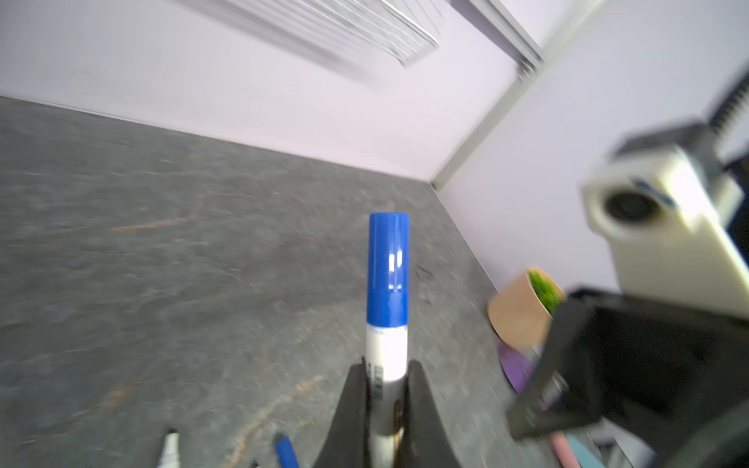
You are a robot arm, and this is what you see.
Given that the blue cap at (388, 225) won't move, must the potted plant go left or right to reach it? left
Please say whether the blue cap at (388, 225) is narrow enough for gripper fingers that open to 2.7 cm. yes
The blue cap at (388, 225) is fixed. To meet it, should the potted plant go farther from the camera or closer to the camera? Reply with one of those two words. closer
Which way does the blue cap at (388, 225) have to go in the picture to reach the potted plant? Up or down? down
